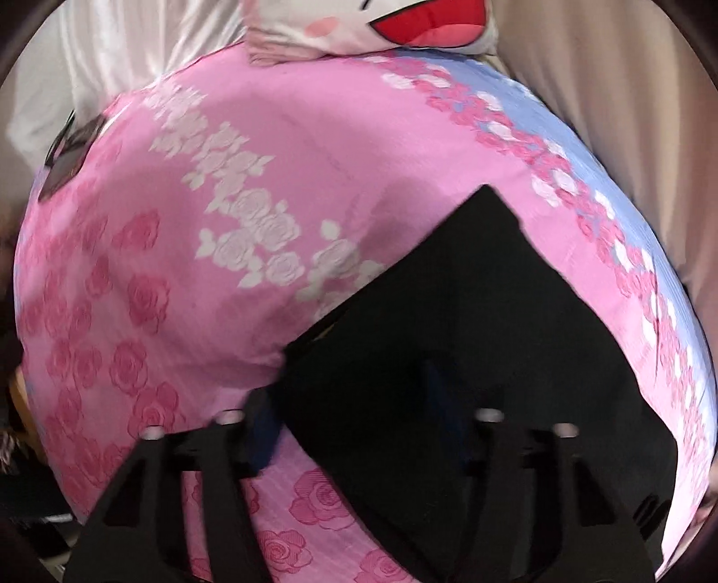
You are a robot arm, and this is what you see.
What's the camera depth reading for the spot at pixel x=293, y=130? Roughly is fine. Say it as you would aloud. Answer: One hundred fifty-eight millimetres.
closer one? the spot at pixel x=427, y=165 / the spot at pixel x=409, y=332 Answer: The spot at pixel x=409, y=332.
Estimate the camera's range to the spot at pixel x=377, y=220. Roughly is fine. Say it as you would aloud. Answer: One hundred forty-two millimetres.
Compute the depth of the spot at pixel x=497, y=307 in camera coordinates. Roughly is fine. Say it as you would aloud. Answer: One hundred twenty-four millimetres.
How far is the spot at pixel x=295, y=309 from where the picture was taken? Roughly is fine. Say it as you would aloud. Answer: One hundred twenty-four millimetres.
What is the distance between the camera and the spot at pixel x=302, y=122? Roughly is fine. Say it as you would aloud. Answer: One hundred sixty-one millimetres.
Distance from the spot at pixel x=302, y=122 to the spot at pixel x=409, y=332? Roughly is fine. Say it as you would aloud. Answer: One hundred fifty-five millimetres.
